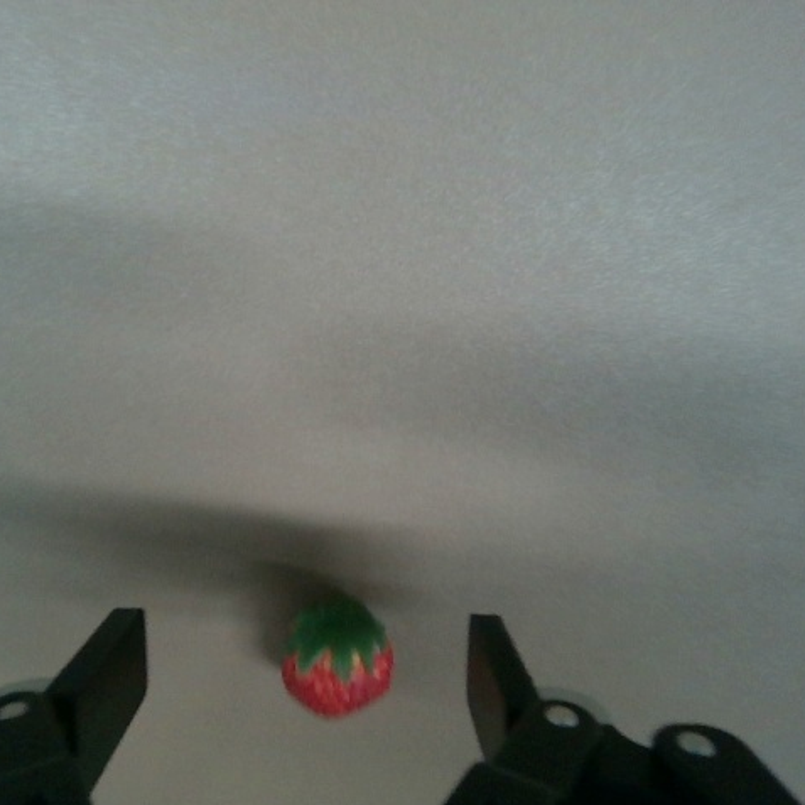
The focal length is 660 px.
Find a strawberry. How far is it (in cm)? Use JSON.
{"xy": [340, 659], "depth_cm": 17.1}
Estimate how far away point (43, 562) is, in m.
0.188
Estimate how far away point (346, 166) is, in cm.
16.5
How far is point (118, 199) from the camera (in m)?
0.166
